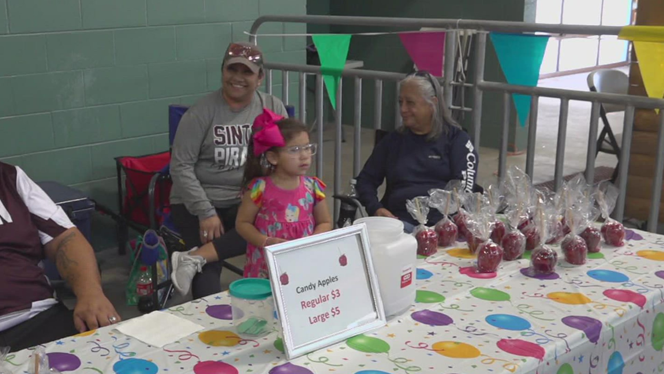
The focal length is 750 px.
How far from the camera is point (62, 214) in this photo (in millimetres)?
2219

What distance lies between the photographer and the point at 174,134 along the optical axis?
362 cm

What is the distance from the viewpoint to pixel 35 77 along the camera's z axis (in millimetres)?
3859

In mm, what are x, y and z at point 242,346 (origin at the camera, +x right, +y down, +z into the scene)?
(-180, 321, 1505)

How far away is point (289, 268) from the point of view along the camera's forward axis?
1.46 meters

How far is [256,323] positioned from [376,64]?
6.70m

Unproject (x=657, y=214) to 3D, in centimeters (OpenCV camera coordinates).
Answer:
(133, 11, 305)

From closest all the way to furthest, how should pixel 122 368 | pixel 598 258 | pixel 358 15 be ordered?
pixel 122 368 → pixel 598 258 → pixel 358 15

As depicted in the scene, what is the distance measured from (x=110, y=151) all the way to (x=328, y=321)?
120 inches

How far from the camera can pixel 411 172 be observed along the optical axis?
306 centimetres

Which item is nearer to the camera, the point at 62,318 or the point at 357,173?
the point at 62,318

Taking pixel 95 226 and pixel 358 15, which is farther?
pixel 358 15

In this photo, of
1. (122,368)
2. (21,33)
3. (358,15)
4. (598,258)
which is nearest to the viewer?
(122,368)

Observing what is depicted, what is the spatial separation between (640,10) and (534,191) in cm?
312

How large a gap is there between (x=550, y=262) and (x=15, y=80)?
2.96 m

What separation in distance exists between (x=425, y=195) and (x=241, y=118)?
88cm

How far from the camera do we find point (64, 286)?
2.28 meters

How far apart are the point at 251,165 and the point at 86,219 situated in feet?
4.75

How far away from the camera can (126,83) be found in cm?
421

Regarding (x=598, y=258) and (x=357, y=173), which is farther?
(x=357, y=173)

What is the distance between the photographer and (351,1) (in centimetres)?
810

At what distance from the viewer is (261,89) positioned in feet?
15.7

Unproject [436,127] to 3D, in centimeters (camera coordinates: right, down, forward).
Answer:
(42, -24, 301)
